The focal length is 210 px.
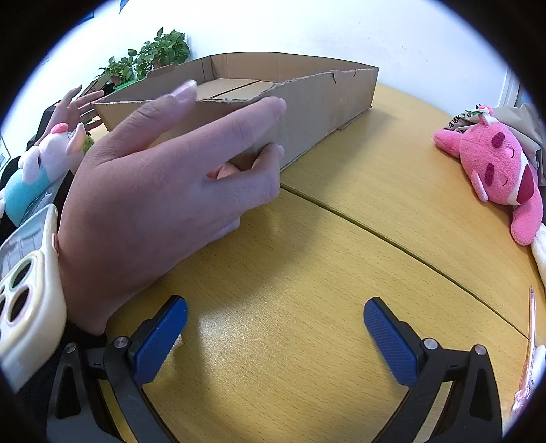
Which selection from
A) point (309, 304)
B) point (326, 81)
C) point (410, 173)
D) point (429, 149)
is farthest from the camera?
point (429, 149)

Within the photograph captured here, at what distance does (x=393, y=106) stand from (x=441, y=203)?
1.180 feet

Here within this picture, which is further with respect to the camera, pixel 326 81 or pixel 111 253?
pixel 326 81

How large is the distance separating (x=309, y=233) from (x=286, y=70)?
0.41 metres

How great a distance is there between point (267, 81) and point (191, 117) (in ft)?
1.29

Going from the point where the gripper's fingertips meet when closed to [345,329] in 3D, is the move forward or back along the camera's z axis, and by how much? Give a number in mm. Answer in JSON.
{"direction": "back", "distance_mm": 26}

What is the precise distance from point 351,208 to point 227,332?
0.13 metres

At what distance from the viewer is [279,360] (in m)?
0.10

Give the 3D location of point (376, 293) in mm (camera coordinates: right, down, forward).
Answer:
(63, 35, 115)

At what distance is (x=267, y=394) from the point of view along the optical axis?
0.274 ft

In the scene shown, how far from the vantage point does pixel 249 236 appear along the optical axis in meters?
0.14

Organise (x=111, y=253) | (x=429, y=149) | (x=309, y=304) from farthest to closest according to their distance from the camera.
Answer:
(x=429, y=149)
(x=309, y=304)
(x=111, y=253)

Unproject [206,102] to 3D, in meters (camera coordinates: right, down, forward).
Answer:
(-0.042, -0.083, 0.105)

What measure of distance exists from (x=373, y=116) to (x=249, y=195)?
329 mm

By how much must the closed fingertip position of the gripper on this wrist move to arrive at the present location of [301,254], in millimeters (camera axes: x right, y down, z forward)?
(16, -25, 4)

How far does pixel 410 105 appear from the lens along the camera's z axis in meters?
0.41

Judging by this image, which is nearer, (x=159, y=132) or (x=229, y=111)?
(x=159, y=132)

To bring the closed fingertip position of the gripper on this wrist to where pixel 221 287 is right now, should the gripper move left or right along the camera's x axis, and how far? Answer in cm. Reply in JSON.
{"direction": "left", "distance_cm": 3.3}

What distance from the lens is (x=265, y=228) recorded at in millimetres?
146

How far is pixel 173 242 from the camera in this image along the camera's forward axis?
9.0 cm

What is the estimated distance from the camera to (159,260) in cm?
9.1

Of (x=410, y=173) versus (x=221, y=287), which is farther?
(x=410, y=173)

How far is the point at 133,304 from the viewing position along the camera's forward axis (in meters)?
0.11

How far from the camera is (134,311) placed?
0.350 ft

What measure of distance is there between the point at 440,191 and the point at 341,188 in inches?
5.16

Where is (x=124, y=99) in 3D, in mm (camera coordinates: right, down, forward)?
(-332, -304, 299)

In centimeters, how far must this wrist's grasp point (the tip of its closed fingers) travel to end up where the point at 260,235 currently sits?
4.1
